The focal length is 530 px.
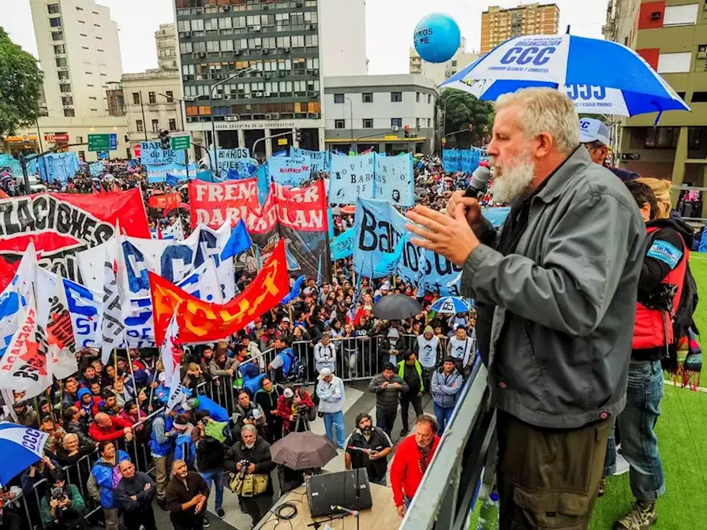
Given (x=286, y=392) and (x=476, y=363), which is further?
(x=286, y=392)

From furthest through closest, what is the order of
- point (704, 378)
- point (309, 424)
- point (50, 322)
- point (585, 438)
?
point (309, 424), point (50, 322), point (704, 378), point (585, 438)

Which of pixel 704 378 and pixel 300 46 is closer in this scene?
pixel 704 378

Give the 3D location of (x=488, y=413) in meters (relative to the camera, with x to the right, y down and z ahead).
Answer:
(0.59, 0.65, 2.28)

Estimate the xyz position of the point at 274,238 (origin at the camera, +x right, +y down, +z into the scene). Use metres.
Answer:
(-2.24, -0.76, 15.09)

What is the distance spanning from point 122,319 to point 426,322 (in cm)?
709

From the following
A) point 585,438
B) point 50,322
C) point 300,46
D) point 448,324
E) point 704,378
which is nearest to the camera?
point 585,438

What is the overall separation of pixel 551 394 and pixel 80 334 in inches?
372

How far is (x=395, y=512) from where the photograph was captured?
22.2ft

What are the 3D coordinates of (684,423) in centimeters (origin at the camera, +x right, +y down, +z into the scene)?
(308, 147, 488)

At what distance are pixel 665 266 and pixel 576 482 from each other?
1521 millimetres

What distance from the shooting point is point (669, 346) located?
11.6 feet

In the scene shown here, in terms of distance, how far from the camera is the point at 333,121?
2740 inches

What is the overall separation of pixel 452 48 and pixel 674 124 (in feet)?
97.0

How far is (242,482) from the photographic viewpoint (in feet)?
25.7

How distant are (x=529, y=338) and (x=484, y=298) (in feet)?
0.76

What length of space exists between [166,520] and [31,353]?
3341mm

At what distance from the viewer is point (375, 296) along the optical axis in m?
15.0

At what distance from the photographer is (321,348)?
11201 mm

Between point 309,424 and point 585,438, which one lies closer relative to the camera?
point 585,438

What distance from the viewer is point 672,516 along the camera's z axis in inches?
145

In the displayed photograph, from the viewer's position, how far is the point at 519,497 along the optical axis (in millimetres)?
2052

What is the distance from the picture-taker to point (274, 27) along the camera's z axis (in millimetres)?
68268
